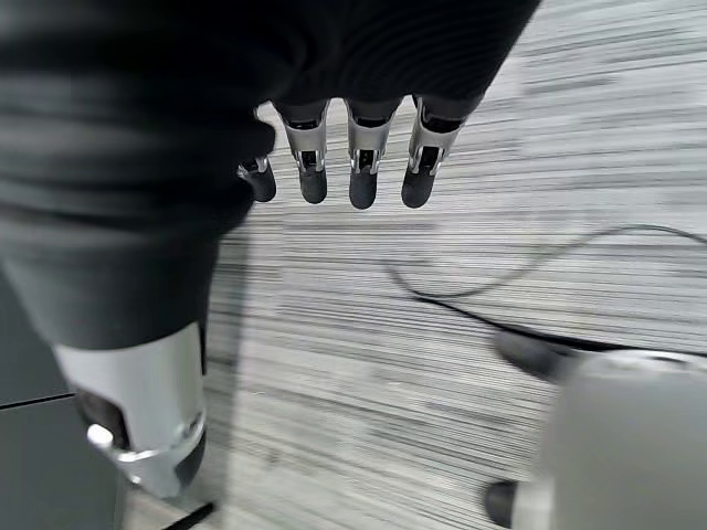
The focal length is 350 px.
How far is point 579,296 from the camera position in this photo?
0.553 meters

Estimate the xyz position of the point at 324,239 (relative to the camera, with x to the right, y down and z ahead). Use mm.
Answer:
(-24, -95, 772)

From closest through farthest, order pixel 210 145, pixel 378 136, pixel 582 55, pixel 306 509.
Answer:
pixel 210 145 → pixel 378 136 → pixel 582 55 → pixel 306 509

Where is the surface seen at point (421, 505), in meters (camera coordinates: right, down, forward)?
(0.154, 0.399, 0.627)

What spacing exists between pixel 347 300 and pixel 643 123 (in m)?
0.564

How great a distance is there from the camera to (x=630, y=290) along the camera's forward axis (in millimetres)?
523

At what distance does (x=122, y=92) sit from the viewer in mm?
47

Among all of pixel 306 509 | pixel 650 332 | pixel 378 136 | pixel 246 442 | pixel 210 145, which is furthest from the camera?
pixel 246 442

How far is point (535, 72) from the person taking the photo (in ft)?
1.974

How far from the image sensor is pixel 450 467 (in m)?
0.611

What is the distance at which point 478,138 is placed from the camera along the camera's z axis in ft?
2.088

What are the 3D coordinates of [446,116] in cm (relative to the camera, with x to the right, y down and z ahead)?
(3.2, -4.7, 9.9)

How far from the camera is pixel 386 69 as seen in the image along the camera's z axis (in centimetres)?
7.1

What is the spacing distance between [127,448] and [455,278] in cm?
62.6

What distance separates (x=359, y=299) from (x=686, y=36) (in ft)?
2.181

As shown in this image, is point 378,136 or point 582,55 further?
point 582,55

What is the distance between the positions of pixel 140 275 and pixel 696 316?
692mm

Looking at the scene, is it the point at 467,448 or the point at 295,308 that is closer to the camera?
the point at 467,448

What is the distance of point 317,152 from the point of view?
0.153 meters

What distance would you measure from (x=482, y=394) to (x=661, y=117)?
507mm

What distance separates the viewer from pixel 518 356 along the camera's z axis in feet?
1.858

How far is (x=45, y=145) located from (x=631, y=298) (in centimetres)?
67.7

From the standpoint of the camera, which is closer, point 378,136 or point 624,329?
point 378,136
